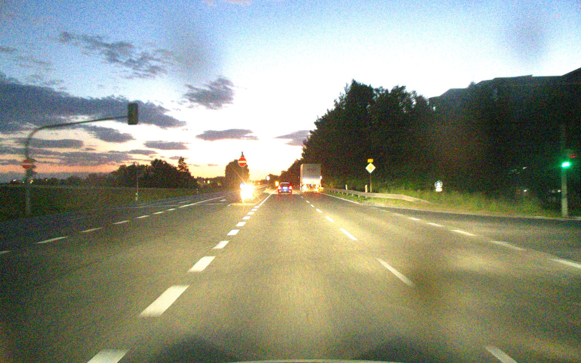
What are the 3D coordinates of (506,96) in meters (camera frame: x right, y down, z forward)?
(29.01, -10.67, 67.00)

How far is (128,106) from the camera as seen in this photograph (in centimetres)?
3095

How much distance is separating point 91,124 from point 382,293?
27494mm

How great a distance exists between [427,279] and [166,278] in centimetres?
443

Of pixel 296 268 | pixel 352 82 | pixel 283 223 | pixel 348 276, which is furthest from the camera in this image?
pixel 352 82

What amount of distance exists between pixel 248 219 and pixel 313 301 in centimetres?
1577

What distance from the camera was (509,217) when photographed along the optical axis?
24.5 metres

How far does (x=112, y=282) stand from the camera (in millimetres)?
7994

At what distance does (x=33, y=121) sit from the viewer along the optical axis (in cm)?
3020

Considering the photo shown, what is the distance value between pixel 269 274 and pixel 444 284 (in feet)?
9.81

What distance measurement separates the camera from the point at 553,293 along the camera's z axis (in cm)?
713

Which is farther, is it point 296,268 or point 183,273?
point 296,268

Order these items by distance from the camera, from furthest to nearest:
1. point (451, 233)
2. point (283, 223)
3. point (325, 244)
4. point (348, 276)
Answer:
1. point (283, 223)
2. point (451, 233)
3. point (325, 244)
4. point (348, 276)

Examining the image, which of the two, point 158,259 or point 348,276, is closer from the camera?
point 348,276

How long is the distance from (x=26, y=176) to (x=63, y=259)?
22038mm

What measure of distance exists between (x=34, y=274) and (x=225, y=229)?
8.96 meters

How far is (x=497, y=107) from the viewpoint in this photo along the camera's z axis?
56.2m

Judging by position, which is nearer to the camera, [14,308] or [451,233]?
[14,308]

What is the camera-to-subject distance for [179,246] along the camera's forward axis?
12.6 m

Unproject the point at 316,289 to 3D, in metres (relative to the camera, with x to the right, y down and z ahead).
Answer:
(0.32, 1.62, 7.50)

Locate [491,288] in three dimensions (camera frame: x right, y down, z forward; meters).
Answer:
(3.05, 1.63, 7.58)

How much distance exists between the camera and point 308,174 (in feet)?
221

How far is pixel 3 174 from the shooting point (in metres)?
29.5
